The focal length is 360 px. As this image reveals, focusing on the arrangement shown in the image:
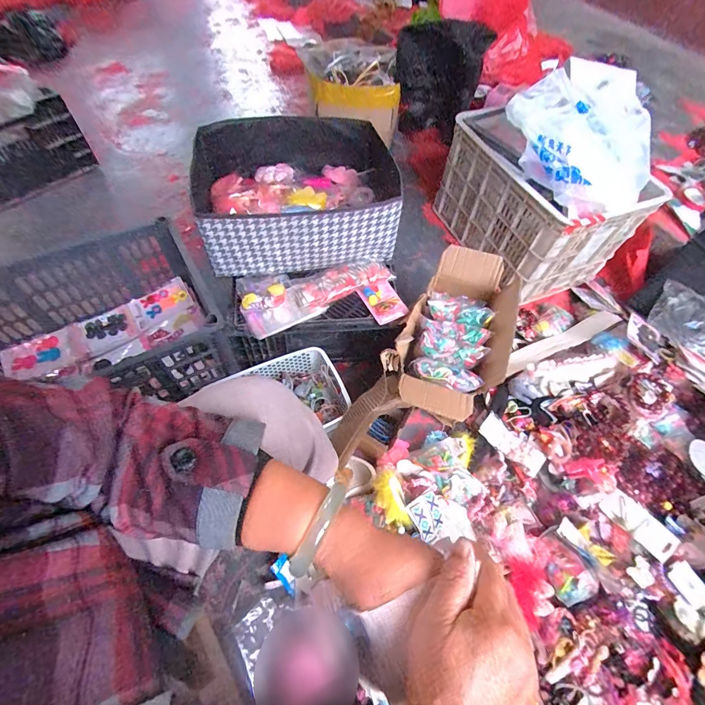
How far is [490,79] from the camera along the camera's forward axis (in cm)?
130.1

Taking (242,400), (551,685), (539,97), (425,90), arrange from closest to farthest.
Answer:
(242,400) → (551,685) → (539,97) → (425,90)

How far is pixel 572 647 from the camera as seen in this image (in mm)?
624

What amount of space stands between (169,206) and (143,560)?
1227 millimetres

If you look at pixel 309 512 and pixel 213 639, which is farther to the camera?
pixel 213 639

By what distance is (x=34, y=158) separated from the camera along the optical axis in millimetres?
1173

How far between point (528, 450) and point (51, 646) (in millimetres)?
825

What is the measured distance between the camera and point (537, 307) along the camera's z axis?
109.0 cm

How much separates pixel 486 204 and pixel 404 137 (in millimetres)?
622

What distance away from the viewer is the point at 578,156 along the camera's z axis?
852 mm

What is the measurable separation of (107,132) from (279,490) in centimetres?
198.5

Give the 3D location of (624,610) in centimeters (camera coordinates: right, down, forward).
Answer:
(48.3, 45.7, 64.7)

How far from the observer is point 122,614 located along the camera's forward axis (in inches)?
9.33

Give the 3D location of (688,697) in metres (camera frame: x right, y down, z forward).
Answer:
(0.568, 0.582, 0.616)

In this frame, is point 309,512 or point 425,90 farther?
point 425,90

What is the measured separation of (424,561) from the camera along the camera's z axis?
0.261m

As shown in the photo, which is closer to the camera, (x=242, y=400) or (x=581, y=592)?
(x=242, y=400)

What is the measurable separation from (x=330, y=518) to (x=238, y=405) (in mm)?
148

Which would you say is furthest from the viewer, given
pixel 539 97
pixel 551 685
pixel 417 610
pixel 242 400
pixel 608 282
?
pixel 608 282

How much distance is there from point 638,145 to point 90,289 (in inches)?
52.87

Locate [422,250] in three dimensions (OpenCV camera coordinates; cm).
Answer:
(23.0, -33.6, 120.4)

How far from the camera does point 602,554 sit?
0.694 m

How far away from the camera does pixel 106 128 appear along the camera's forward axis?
1.607 m
